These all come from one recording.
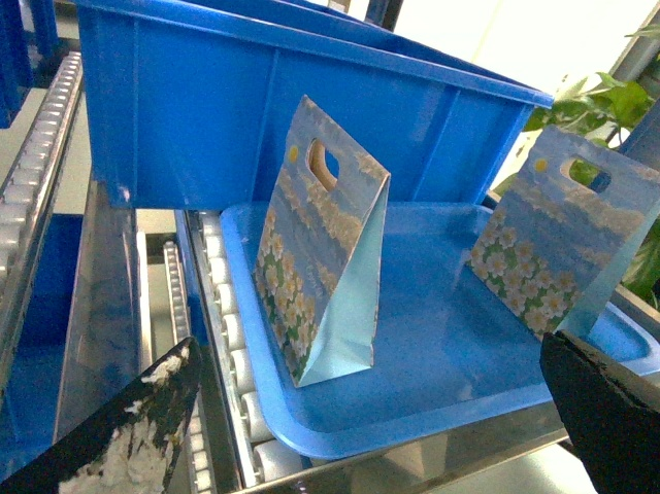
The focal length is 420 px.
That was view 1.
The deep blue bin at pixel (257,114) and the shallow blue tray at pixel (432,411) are 0.273 m apart.
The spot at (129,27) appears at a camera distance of 0.282 m.
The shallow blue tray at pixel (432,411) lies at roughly 0.242 m from the camera.
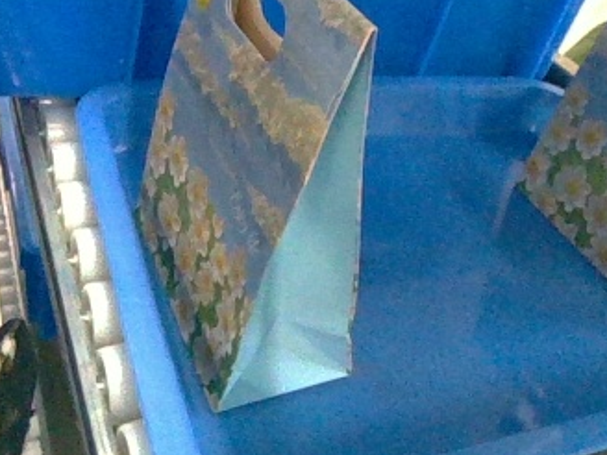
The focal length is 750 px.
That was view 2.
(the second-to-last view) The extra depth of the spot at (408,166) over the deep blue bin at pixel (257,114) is 0.120 m.
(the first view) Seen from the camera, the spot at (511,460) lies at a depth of 0.298 m.
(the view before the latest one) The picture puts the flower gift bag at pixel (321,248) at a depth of 0.246 m.
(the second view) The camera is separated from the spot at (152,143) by 0.331 m.
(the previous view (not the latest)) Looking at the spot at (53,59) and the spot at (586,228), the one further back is the spot at (53,59).
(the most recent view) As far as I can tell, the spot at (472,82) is 0.505 m from the camera.
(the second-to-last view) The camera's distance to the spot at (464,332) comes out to 0.367 m.
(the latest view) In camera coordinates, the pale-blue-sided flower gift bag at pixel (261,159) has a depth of 0.243 m.
